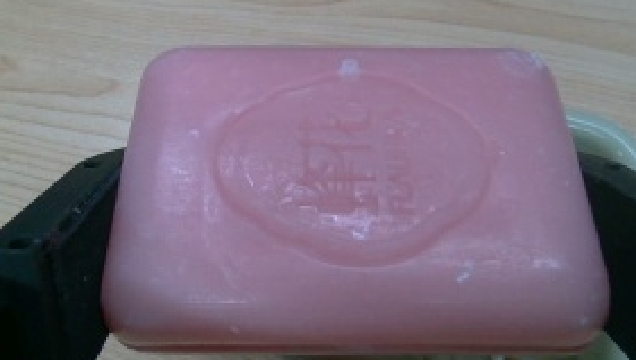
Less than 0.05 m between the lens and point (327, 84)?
nope
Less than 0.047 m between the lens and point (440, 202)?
nope
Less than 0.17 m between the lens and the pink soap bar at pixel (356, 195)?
yep
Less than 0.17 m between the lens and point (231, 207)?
yep
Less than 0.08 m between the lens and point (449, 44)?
nope
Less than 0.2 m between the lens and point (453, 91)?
yep
